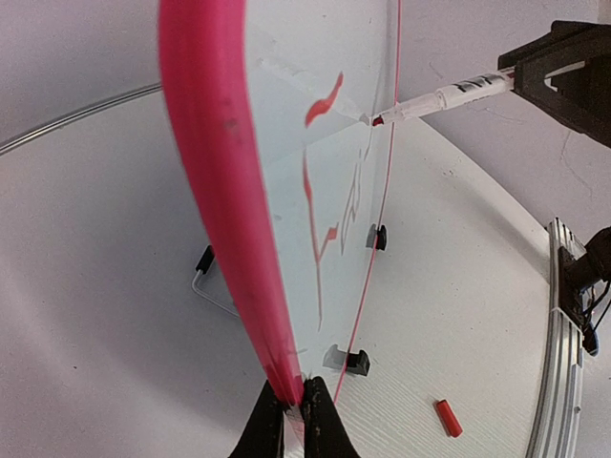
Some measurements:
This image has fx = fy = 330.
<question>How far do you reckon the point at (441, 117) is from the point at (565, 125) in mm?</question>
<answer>629 mm.</answer>
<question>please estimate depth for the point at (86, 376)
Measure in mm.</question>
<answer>195 mm.</answer>
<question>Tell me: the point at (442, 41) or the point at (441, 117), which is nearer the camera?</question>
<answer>The point at (442, 41).</answer>
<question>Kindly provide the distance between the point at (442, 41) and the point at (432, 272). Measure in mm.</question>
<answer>524 mm.</answer>
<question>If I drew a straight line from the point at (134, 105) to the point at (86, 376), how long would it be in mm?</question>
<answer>362 mm.</answer>
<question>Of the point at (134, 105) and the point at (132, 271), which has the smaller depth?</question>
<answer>The point at (132, 271).</answer>
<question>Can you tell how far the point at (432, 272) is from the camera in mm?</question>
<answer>388 mm.</answer>
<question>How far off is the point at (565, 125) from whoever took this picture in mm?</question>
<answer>120 mm.</answer>
